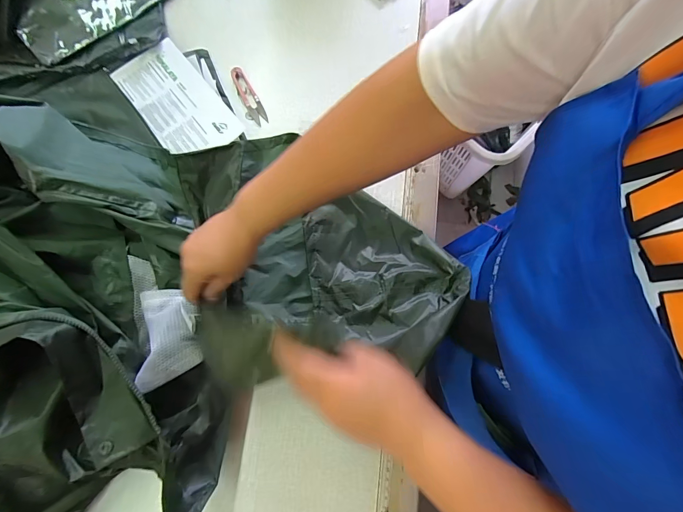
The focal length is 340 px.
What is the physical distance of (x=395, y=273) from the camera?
45.3 cm

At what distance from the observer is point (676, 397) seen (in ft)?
0.469

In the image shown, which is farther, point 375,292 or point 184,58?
point 184,58

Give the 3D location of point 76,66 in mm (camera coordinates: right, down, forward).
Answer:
(-390, -278, 504)

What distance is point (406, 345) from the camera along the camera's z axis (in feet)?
1.209

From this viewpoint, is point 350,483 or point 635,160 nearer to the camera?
point 635,160

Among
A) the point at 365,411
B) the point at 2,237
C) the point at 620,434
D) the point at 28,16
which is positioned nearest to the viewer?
the point at 620,434

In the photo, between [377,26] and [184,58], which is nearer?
[184,58]

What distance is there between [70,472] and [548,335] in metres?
0.429

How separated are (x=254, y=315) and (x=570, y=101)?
0.365 meters

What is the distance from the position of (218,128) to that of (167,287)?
0.229 m

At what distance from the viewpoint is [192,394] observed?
0.411m

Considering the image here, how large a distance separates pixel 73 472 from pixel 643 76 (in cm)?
52.1

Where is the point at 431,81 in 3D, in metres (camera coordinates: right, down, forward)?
(0.066, -0.128, 0.258)

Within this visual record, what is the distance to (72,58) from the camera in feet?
1.677

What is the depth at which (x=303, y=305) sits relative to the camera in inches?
17.69

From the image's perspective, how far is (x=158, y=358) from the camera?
359mm

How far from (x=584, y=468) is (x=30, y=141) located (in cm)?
55.4

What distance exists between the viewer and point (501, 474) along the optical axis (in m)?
0.245

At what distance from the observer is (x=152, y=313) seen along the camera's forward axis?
403mm

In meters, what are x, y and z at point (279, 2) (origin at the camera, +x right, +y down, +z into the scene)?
(-0.106, -0.428, 0.591)

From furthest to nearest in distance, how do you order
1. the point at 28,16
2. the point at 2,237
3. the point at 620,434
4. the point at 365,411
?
the point at 28,16 → the point at 2,237 → the point at 365,411 → the point at 620,434

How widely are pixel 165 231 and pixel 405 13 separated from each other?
1.758 feet
